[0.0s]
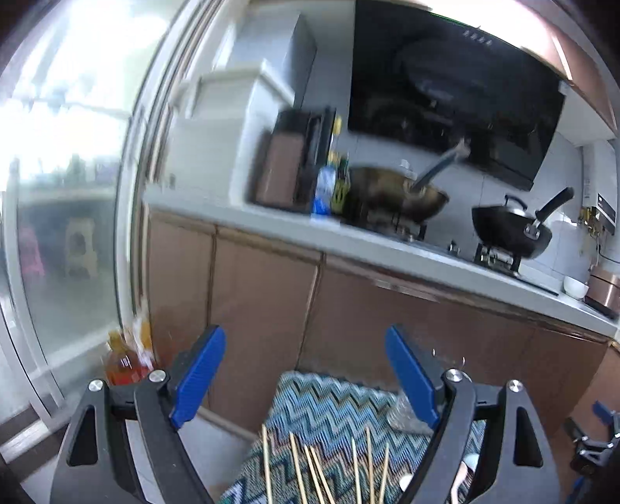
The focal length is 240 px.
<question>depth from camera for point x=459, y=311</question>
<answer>41.9 centimetres</answer>
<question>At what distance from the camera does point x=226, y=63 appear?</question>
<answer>70.4 centimetres</answer>
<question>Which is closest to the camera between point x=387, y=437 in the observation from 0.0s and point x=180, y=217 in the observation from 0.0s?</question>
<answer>Point x=387, y=437 in the observation from 0.0s</answer>
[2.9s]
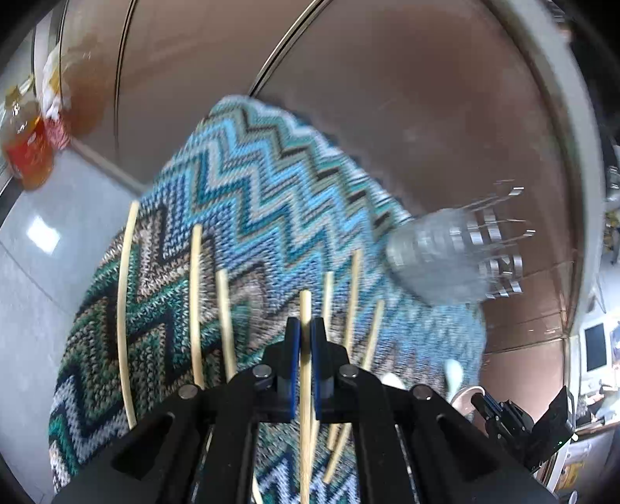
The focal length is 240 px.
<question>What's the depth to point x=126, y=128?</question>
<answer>32.7 centimetres</answer>
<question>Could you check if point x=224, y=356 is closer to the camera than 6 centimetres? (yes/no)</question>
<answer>No</answer>
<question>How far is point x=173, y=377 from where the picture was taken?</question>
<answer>11.8 centimetres</answer>
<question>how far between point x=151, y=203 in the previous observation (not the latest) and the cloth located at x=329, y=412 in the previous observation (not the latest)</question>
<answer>70.3 centimetres</answer>
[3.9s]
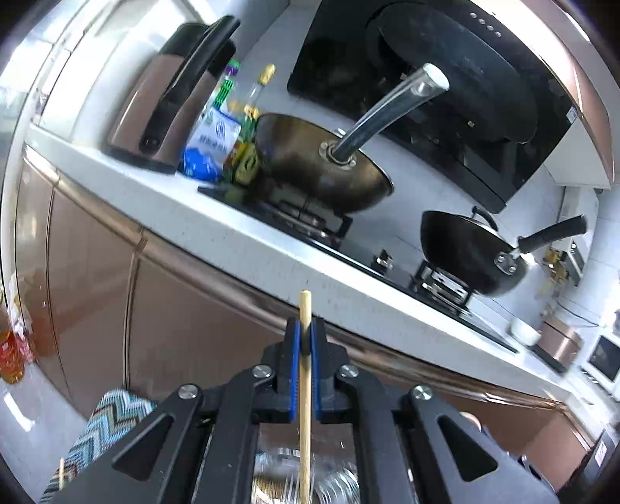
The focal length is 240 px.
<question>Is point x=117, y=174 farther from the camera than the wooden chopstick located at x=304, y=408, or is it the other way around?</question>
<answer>Point x=117, y=174</answer>
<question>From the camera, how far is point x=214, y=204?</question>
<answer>26.9 centimetres</answer>
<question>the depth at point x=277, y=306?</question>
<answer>23.4 centimetres</answer>
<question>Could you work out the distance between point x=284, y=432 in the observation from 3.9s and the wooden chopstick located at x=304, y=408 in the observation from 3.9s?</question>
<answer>25.9 centimetres</answer>
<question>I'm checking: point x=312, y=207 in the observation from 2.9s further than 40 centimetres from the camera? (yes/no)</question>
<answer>No</answer>
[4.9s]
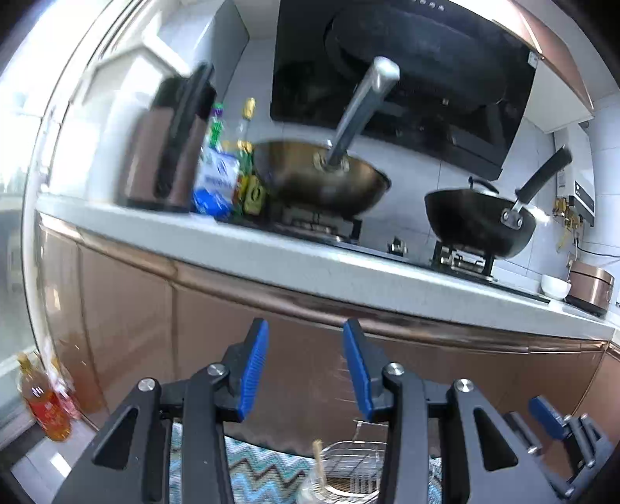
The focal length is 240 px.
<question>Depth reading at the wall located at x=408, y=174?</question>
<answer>78.9 centimetres</answer>
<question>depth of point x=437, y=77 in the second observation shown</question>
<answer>17.1 centimetres</answer>
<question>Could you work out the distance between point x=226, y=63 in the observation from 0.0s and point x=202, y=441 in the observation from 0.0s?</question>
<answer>146.3 centimetres</answer>
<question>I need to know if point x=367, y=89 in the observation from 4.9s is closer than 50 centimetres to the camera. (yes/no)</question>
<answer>Yes</answer>
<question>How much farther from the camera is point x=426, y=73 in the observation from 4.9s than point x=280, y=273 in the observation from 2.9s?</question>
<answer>25.2 centimetres</answer>
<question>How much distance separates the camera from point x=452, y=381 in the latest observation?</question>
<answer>26.2 centimetres</answer>
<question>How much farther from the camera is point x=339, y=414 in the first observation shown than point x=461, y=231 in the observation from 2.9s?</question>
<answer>20.4 centimetres</answer>
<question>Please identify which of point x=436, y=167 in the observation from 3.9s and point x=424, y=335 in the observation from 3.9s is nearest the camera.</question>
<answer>Point x=424, y=335 in the observation from 3.9s</answer>
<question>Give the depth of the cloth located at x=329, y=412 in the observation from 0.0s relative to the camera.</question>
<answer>40.6 centimetres</answer>
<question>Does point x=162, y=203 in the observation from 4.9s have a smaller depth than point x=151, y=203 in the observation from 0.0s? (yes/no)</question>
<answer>Yes</answer>
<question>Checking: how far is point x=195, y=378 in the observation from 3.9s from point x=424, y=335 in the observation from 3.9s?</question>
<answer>29.5 centimetres</answer>
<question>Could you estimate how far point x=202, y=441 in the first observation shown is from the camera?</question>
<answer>59.7 centimetres</answer>
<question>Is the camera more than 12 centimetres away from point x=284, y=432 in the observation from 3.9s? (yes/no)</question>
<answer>Yes</answer>
